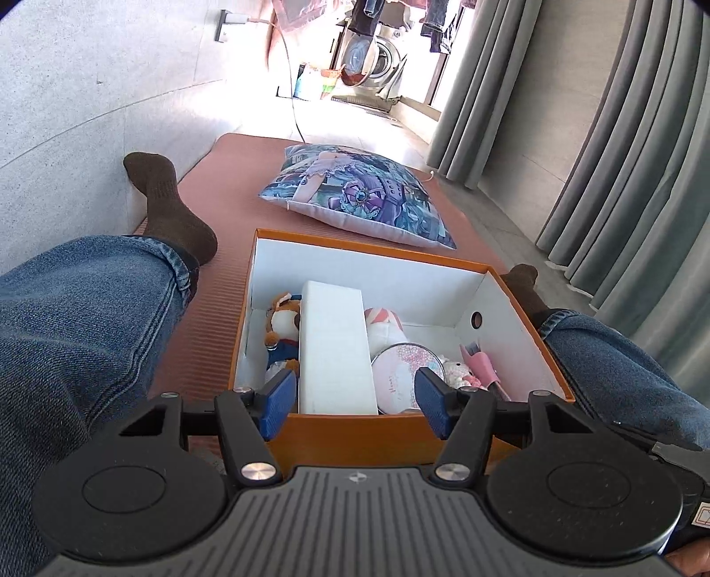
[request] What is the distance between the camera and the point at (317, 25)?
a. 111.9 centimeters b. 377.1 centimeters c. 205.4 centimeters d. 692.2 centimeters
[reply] a.
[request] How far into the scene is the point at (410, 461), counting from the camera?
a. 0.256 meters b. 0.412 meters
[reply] a.
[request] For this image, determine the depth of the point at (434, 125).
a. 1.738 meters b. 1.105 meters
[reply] a.
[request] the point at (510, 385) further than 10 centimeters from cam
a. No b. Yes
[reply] b.
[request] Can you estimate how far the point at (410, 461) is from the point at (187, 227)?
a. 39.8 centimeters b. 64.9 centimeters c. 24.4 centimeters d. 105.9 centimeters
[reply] a.
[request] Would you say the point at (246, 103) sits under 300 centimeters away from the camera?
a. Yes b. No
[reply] a.
